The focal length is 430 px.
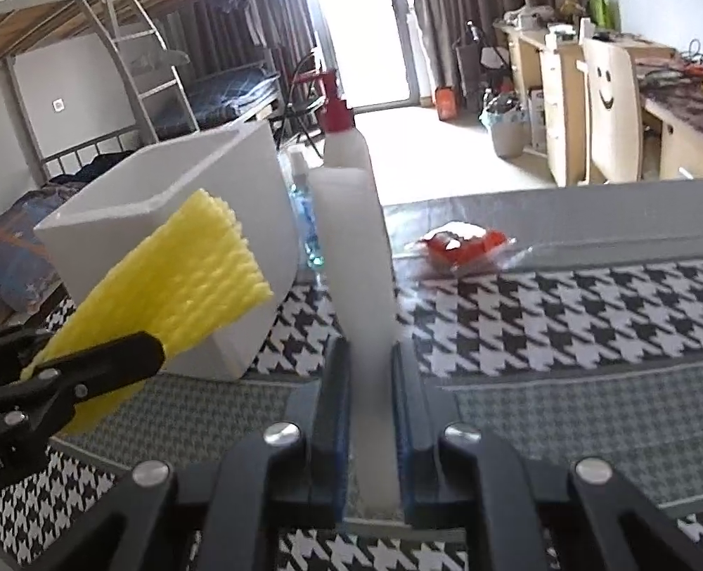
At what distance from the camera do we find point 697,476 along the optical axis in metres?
0.175

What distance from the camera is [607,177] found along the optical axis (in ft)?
3.626

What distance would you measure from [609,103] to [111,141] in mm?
2811

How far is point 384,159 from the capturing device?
272.2 centimetres

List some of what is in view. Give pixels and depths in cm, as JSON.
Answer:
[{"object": "red packet", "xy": [464, 247], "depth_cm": 38.1}, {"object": "white foam strip", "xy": [359, 269], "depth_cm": 12.5}, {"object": "sleeve", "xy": [165, 283], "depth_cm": 15.6}, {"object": "counter", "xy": [614, 296], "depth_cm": 31.3}]

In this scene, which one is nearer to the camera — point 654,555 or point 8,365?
point 654,555

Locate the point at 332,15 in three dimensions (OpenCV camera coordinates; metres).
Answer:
(-0.195, -2.371, 3.285)

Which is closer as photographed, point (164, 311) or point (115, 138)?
point (164, 311)

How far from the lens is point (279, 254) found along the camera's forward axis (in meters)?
0.400

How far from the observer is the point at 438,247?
0.400 meters

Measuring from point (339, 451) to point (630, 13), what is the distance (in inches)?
95.01

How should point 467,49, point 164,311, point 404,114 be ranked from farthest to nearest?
1. point 404,114
2. point 467,49
3. point 164,311

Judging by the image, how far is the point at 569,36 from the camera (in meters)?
1.393

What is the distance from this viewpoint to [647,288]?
12.14 inches

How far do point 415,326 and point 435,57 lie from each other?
11.387ft

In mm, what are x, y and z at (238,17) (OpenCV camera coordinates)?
(-1039, -2342, 3206)

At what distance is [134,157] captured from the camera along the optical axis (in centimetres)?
40.0

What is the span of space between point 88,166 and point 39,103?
2.804ft
